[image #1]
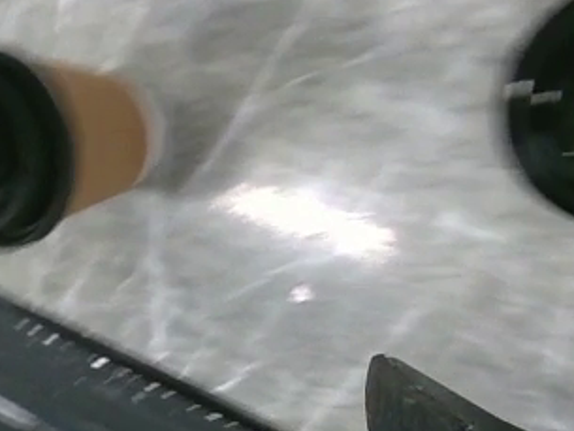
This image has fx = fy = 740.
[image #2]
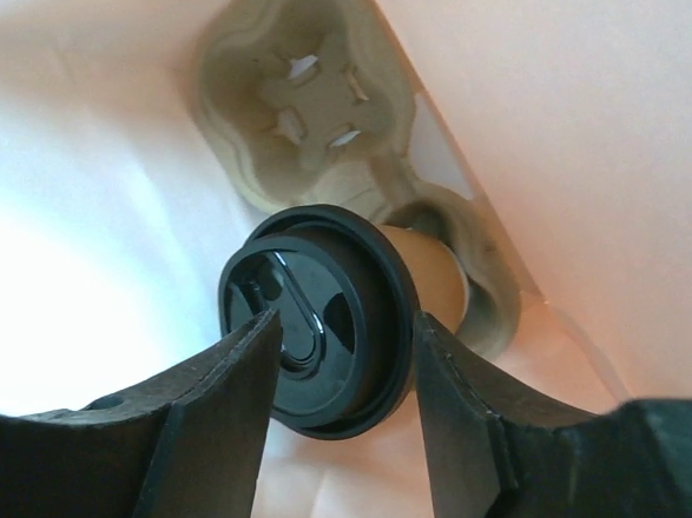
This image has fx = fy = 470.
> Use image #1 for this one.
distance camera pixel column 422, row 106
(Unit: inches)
13.4 in
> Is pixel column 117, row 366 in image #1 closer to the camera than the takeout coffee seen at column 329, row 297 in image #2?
No
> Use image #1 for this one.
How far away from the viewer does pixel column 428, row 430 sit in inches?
4.4 in
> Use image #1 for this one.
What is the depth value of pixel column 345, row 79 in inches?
13.8 in
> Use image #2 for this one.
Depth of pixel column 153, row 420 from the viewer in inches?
2.5 in
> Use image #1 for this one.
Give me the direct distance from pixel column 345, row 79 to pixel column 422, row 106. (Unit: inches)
1.5 in
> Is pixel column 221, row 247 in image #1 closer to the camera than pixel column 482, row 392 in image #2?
No
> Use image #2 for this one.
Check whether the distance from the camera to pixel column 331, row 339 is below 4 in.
No
